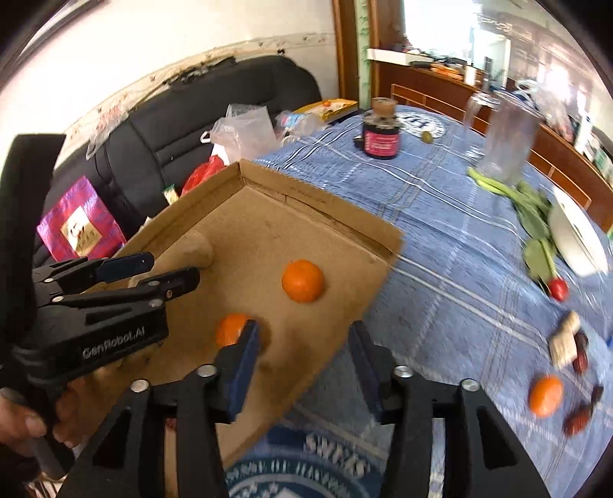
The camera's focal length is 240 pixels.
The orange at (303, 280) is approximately 0.032 m in width.
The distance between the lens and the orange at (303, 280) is 0.168 m.
